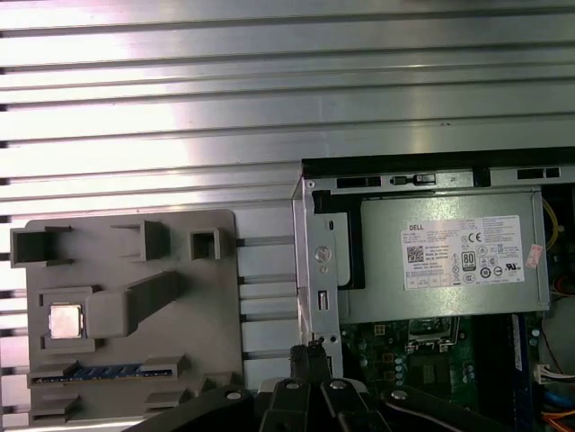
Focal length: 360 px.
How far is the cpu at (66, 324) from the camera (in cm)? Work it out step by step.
True span ≈ 3.3 cm
Edges: (66, 304), (66, 337)
Span in pixels = 337 - 304 = 33 px
Distance = focal length * true span / span in pixels = 360 * 3.3 / 33 = 36.0 cm
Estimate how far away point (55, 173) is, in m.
0.38
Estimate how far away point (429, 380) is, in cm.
35.9
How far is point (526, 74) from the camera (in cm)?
39.3
